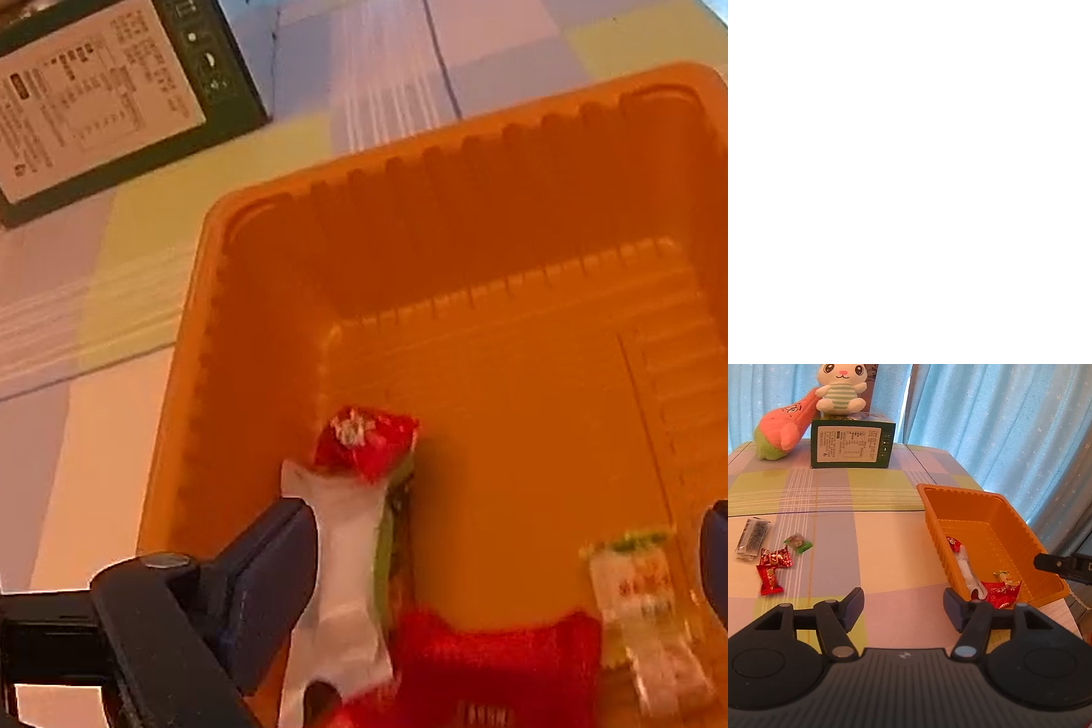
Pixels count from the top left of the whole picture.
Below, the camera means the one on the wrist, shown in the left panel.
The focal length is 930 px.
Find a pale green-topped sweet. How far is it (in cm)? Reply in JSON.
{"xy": [654, 611], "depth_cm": 24.8}
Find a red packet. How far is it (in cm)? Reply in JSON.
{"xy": [497, 678], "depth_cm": 21.1}
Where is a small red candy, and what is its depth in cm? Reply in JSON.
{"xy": [364, 437], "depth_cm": 31.9}
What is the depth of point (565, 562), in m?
0.29
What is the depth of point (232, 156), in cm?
53.6
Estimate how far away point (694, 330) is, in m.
0.34
